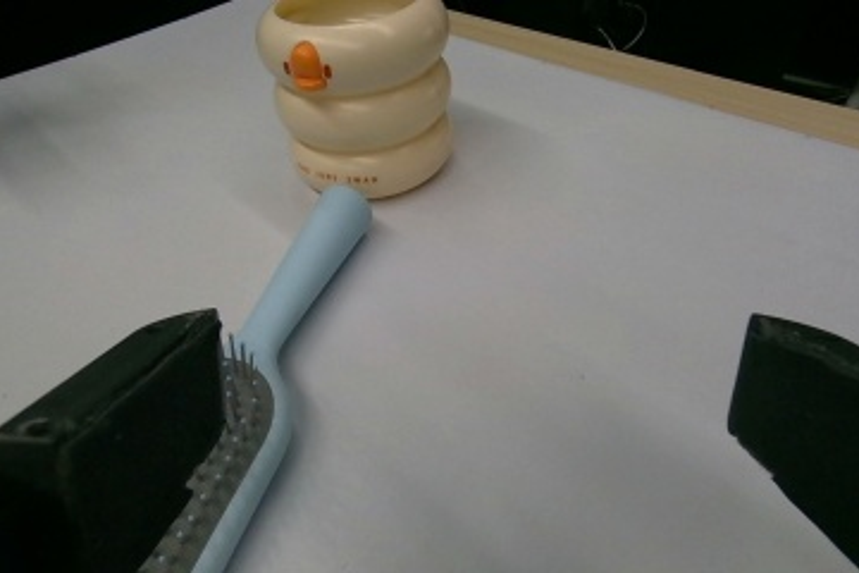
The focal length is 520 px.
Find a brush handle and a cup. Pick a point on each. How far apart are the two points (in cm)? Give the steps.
Brush handle: at (337, 220), depth ≈ 26.5 cm
Cup: at (349, 51), depth ≈ 24.6 cm
Offset in the image plane ≈ 7.9 cm
Depth offset = 26.5 − 24.6 = 1.9 cm
Distance = √(offset in the image plane² + depth offset²) = √(7.9² + 1.9²) = 8.1 cm
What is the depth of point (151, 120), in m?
0.417
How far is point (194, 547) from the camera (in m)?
0.159
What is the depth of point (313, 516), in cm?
18.4
